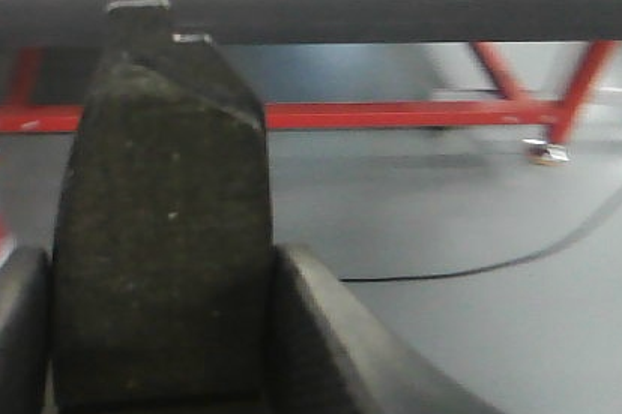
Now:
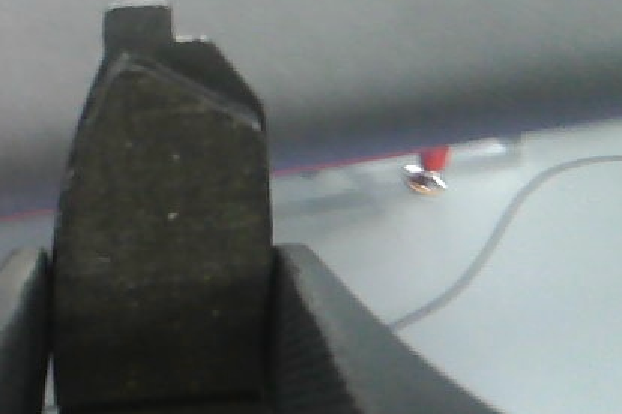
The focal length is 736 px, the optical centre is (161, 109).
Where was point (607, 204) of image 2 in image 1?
out of view
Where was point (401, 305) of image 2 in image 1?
[506, 255]
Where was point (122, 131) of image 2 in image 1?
moved
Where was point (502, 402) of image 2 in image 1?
[591, 348]
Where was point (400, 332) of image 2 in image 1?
[501, 276]
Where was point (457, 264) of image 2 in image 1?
[566, 229]
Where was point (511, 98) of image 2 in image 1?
[619, 0]
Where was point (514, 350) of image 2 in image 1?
[611, 308]
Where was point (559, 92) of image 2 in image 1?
out of view
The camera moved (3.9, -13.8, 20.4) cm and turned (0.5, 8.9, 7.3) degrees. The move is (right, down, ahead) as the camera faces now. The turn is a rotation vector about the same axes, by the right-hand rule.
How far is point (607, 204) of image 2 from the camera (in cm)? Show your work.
In image 1: out of view, so can't triangulate
Depth ≈ 161.9 cm
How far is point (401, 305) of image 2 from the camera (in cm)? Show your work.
In image 1: (506, 255)
Lens distortion: small
Corrected for the turn = (506, 255) rotated by (-0.5, -8.9, -7.3) degrees = (391, 217)
Disparity in y = 217 - 305 = -88 px
Pixels from centre = 217 - 109 = 108 px
Depth = (focal length * move down - pixels from centre * move ahead) / disparity = (736 * (-13.8) - 108 * 20.4) / (-88) = (-10156.8 - 2203.2) / (-88) = -12360 / (-88) = 140.5 cm
